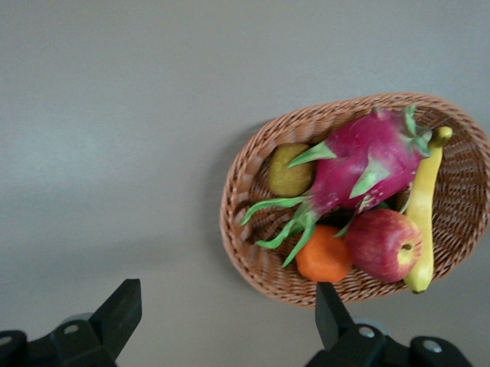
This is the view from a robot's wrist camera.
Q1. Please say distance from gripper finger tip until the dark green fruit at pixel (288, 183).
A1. It's 19.7 centimeters.

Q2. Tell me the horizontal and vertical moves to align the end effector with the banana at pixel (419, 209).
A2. Move the gripper 22.4 centimeters to the right and 1.5 centimeters up.

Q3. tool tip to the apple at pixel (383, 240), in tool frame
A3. It needs 14.1 centimeters to the right, 0.0 centimeters up and 11.9 centimeters forward.

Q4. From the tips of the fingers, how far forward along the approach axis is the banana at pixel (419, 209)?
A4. Roughly 20.6 centimeters.

